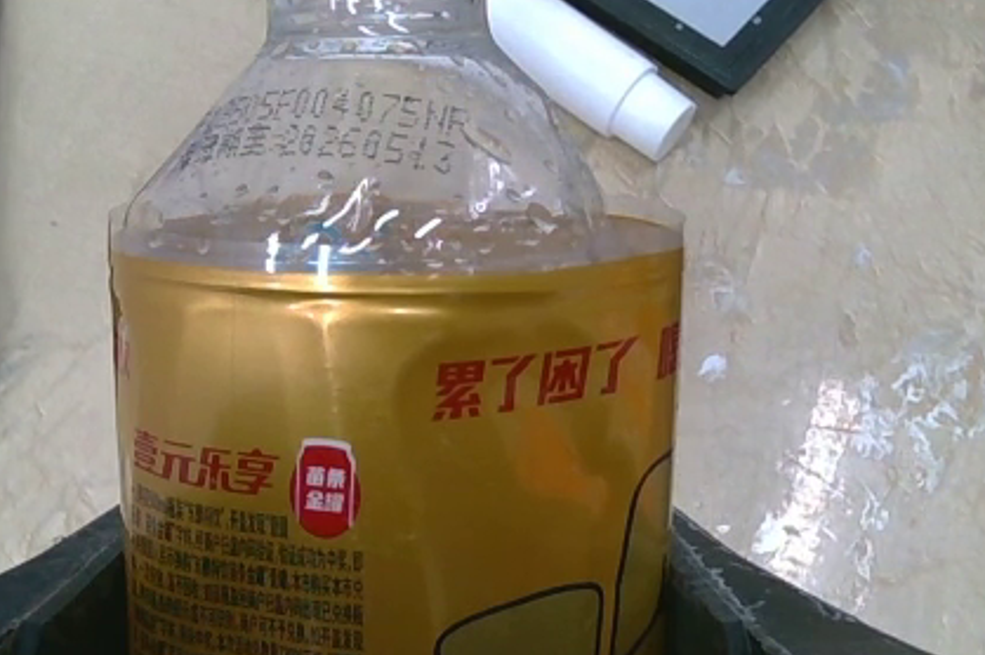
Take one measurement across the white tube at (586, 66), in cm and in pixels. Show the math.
True size: about 3.0 cm
Edge pixels: (561, 104), (609, 34)
Size in the image = sqrt((609 - 561)^2 + (104 - 34)^2) = 85 px
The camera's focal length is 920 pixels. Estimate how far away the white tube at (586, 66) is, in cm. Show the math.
Depth = focal length * true size / size in the image = 920 * 3.0 / 85 = 32.5 cm
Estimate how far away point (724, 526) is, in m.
0.298
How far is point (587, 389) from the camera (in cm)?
9.0
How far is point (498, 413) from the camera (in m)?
0.086
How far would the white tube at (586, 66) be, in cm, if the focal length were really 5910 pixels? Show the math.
Depth = focal length * true size / size in the image = 5910 * 3.0 / 85 = 208.6 cm
